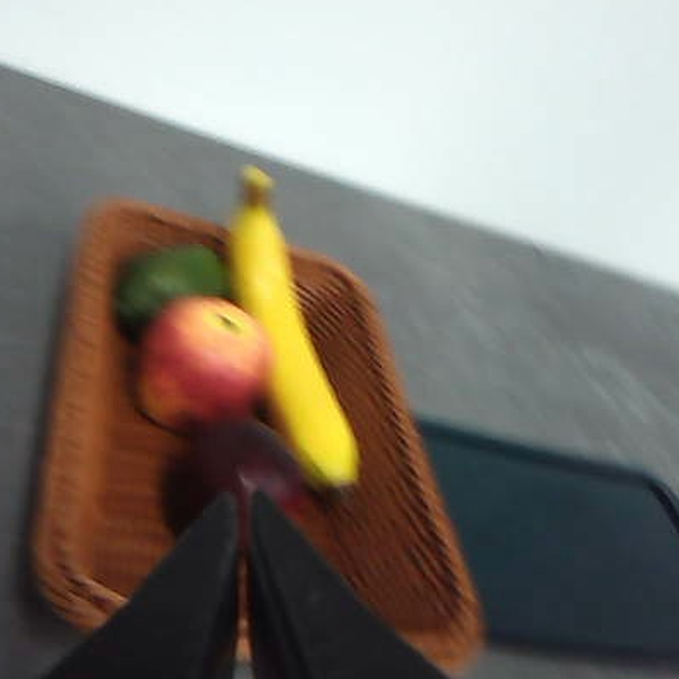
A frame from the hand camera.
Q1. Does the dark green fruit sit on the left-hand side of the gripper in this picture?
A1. yes

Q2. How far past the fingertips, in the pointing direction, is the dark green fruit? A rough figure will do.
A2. about 13 in

